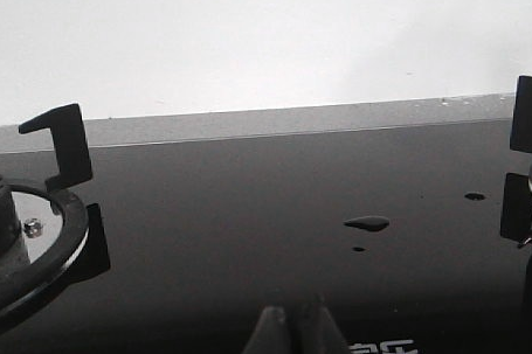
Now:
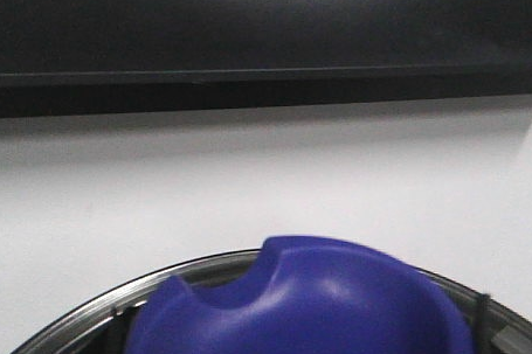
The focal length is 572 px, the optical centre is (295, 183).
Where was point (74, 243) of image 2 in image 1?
out of view
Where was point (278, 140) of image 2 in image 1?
out of view
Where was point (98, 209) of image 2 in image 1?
out of view
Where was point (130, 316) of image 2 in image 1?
on the gripper
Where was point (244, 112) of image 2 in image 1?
out of view
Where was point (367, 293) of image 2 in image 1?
out of view
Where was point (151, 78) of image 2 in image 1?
out of view
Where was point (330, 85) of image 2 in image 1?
out of view
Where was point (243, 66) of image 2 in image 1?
out of view
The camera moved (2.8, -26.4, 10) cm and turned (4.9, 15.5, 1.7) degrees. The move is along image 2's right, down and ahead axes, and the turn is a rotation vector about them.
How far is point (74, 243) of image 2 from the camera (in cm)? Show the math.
Match in image 1: out of view, so can't triangulate
Depth by eye ≈ 38.4 cm
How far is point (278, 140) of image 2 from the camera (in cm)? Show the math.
Match in image 1: out of view, so can't triangulate
Depth by eye ≈ 41.9 cm
